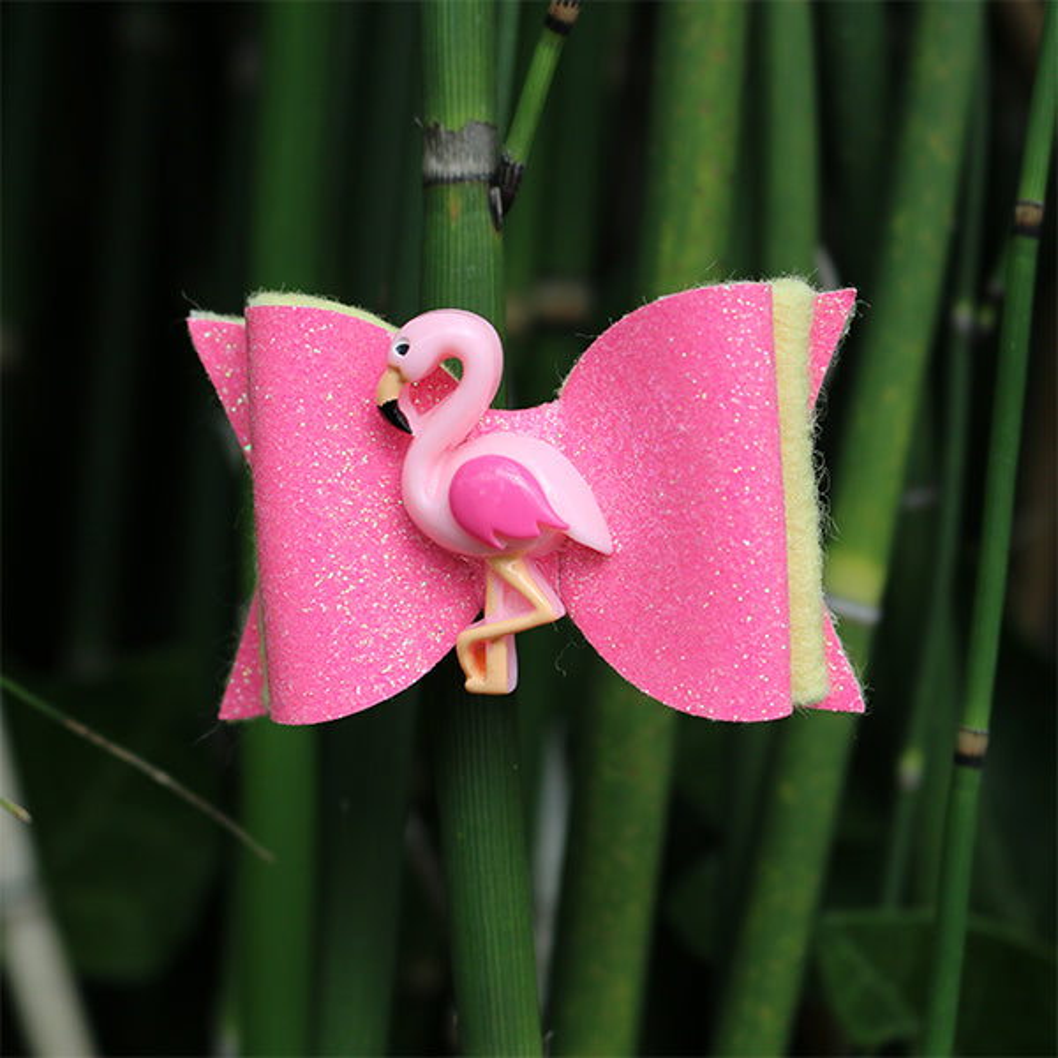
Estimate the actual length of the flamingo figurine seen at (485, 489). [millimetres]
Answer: 48
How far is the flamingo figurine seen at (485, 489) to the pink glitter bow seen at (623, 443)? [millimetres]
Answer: 20
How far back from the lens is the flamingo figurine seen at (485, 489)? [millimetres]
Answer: 225
